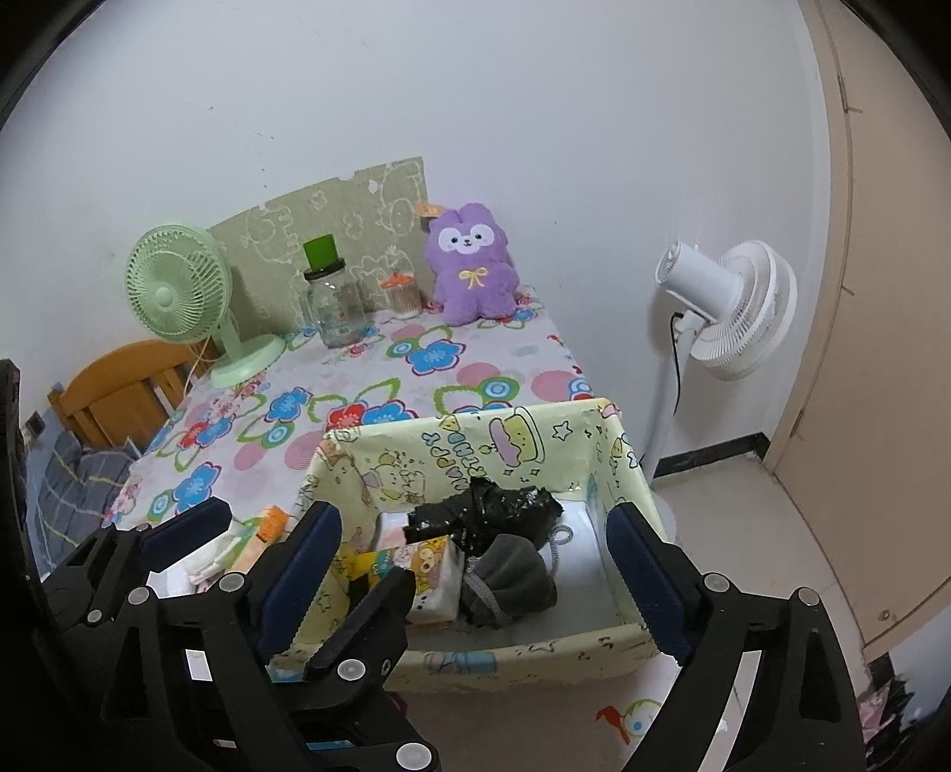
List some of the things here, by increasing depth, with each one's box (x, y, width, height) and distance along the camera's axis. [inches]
1. gray drawstring pouch: [460, 534, 97, 93], 7.7 in
2. black plastic bag: [404, 477, 158, 80], 9.2 in
3. white standing fan: [641, 241, 156, 298], 19.5 in
4. purple plush toy: [426, 203, 93, 123], 21.4 in
5. cotton swab container: [379, 272, 43, 47], 23.8 in

